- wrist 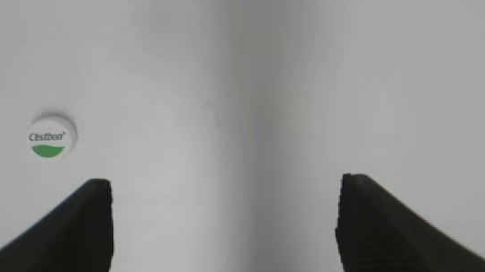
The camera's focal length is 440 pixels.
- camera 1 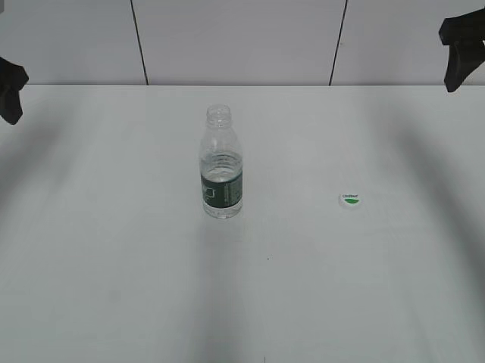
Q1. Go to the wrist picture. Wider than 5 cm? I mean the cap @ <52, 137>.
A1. no

